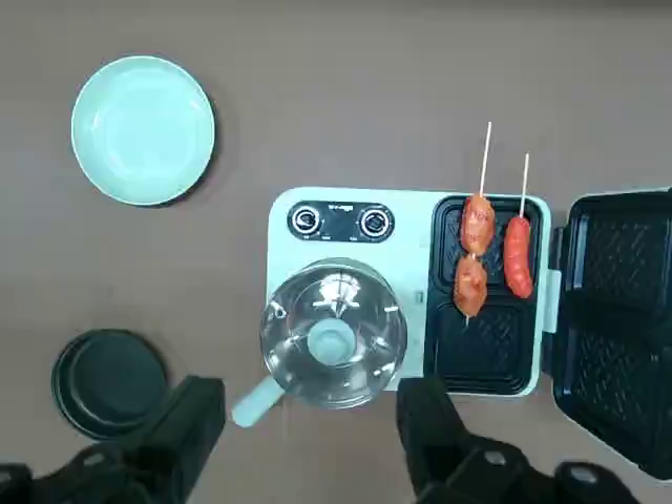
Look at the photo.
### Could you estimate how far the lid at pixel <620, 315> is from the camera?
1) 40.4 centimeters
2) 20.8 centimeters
1

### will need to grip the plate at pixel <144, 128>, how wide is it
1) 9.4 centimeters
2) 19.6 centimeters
2

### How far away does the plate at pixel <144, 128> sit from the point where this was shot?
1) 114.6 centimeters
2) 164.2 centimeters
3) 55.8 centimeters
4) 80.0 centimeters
3

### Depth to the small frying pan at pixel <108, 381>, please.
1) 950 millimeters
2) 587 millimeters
2

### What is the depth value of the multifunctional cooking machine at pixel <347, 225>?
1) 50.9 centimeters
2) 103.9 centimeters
1

